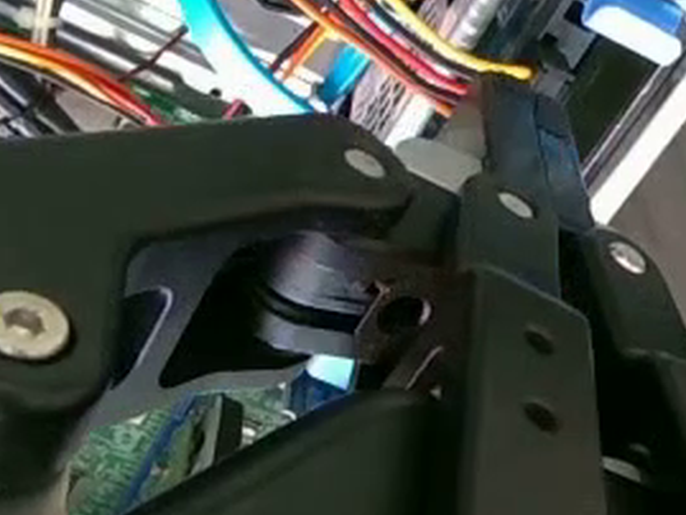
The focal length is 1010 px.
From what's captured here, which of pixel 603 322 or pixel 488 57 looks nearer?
pixel 603 322

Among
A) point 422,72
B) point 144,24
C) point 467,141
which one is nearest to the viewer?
point 467,141

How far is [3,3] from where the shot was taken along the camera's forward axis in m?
0.33

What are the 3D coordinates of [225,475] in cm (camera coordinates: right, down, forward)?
(-0.8, 1.6, 7.6)

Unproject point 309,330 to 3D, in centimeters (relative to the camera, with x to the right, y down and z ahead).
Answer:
(-0.4, 0.8, 11.6)

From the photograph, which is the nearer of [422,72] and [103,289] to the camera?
[103,289]

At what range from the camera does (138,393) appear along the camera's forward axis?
0.10m

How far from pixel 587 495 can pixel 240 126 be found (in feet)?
0.18

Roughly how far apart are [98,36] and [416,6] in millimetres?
145

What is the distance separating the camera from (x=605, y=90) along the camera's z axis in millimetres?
176

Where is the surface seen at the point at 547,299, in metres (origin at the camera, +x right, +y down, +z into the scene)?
(0.021, 0.004, 0.102)

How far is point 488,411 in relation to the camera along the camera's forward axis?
0.08m

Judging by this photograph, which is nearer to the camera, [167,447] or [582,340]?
[582,340]

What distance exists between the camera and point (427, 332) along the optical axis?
10.5 cm

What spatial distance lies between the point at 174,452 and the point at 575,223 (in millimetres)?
284

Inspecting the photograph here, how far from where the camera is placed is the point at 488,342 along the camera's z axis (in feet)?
0.30

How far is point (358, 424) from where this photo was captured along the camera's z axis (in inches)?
3.37

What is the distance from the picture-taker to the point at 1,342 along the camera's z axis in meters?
0.07

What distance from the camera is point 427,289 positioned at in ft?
0.37

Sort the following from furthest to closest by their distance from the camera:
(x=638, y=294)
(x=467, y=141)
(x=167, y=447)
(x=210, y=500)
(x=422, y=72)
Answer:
1. (x=167, y=447)
2. (x=422, y=72)
3. (x=467, y=141)
4. (x=638, y=294)
5. (x=210, y=500)

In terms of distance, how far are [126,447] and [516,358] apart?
1.154 feet

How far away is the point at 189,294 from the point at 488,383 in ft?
0.10

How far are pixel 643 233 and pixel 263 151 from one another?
0.22 meters
